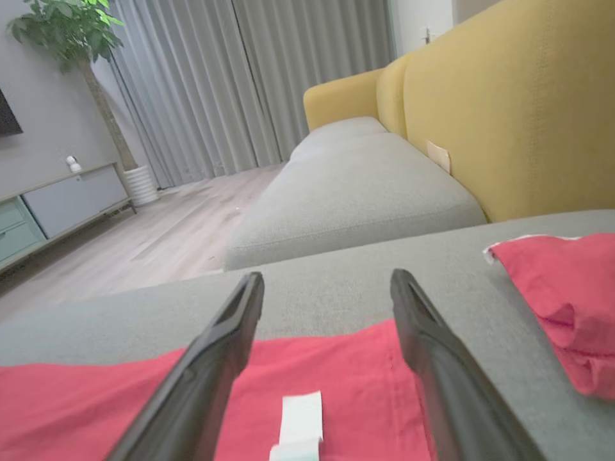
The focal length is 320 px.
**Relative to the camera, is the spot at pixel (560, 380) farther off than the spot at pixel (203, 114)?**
No.

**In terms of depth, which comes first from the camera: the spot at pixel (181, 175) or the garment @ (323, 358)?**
The garment @ (323, 358).

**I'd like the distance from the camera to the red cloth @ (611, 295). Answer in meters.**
0.18 m.

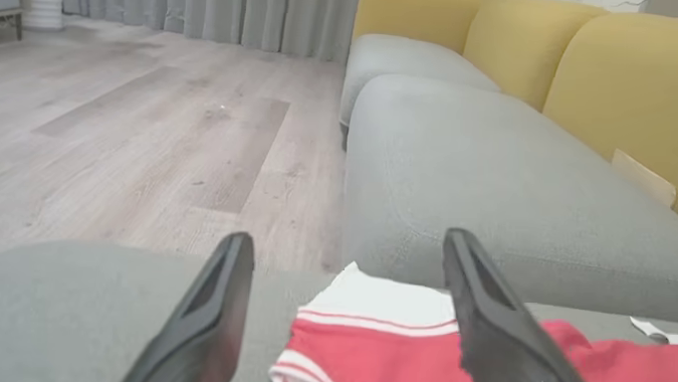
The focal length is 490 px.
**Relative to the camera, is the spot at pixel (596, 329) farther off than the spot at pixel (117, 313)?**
Yes.

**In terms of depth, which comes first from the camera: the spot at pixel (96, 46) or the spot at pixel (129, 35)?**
The spot at pixel (96, 46).

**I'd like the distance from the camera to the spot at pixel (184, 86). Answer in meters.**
2.32 m.

